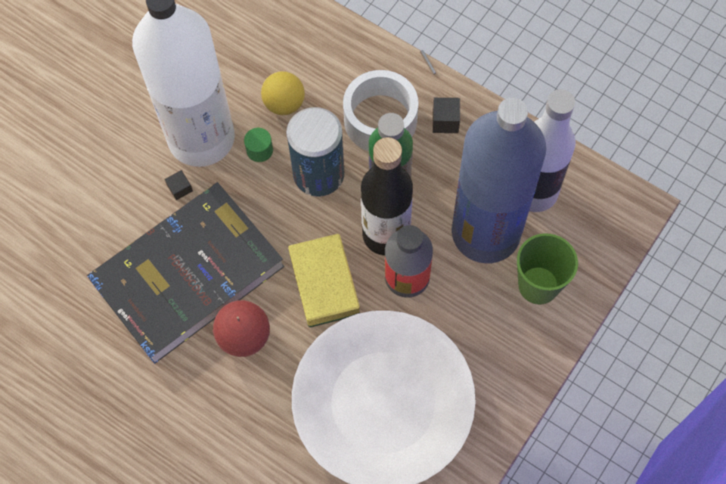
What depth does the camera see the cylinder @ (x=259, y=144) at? 1.48m
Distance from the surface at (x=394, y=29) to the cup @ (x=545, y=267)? 1.34m
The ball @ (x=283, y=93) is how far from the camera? 1.48m
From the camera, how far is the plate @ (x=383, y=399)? 1.38m
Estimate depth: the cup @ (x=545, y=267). 1.43m
